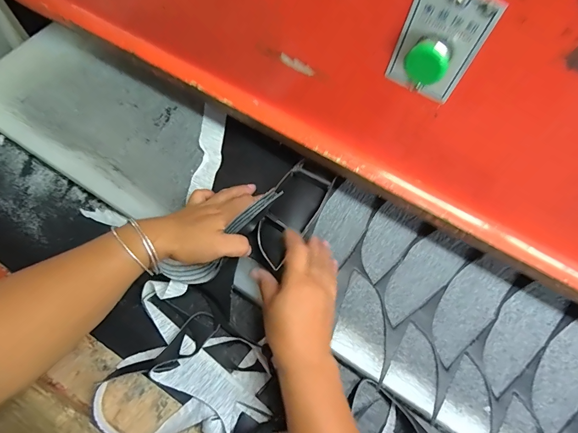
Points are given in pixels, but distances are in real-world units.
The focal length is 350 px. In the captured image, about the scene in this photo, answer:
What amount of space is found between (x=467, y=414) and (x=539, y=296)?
0.178 metres

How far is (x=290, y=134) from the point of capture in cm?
44.7

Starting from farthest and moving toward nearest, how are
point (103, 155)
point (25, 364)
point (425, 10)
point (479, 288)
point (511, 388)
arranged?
point (103, 155) → point (479, 288) → point (511, 388) → point (25, 364) → point (425, 10)

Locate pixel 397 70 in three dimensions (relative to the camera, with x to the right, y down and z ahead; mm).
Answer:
(98, -132, 315)

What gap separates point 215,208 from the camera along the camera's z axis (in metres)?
0.403

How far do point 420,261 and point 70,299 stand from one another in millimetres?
395

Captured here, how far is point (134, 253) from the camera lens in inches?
13.52

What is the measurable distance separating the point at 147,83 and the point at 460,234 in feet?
1.634

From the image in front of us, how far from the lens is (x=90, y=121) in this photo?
0.515 metres

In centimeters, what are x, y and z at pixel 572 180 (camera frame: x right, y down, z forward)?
(25.5, -3.2, 31.3)

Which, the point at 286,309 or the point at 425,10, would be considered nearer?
the point at 425,10

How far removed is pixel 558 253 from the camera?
1.243 feet

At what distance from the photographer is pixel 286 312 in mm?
352

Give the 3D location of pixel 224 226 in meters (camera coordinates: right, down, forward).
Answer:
(-0.072, 0.011, 0.385)

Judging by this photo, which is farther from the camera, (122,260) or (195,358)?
(195,358)

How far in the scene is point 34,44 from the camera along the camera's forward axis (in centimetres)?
56.5

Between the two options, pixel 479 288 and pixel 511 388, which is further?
pixel 479 288

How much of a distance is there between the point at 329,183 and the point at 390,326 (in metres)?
0.193

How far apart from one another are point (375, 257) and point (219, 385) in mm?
243

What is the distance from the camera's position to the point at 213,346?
0.430 meters

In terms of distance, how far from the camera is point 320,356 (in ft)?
1.114

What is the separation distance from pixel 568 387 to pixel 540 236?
7.32 inches

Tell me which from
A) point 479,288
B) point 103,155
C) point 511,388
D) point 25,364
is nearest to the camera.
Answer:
point 25,364
